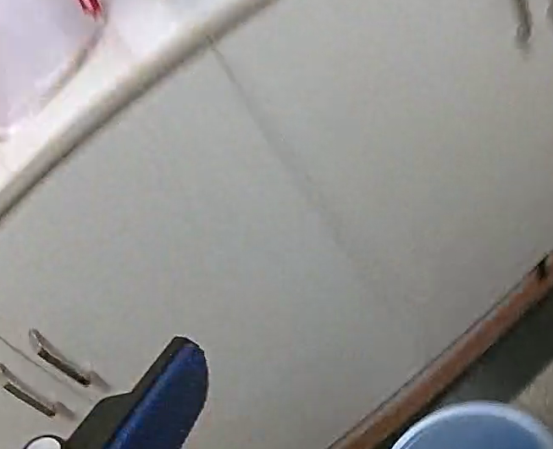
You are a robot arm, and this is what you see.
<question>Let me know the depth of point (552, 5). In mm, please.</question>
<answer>594 millimetres.</answer>
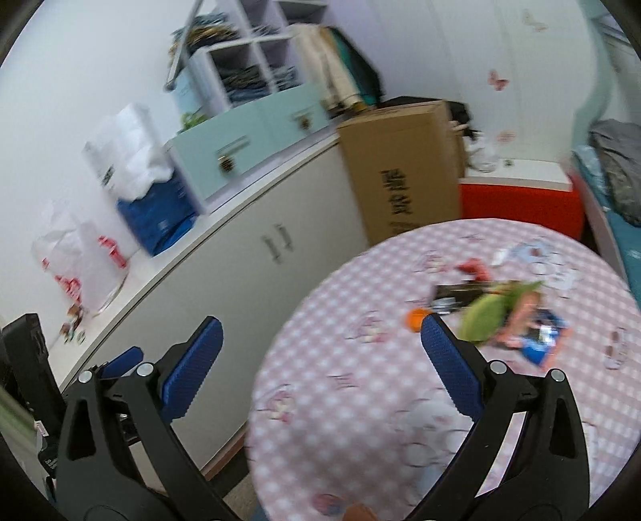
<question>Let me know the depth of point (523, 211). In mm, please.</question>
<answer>970 millimetres.</answer>
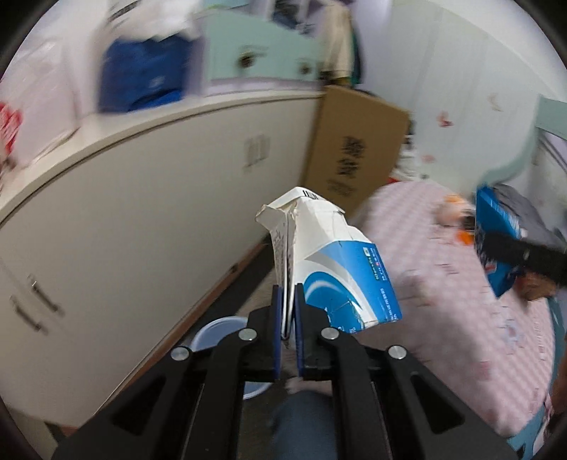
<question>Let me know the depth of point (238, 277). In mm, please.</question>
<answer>1018 millimetres.</answer>
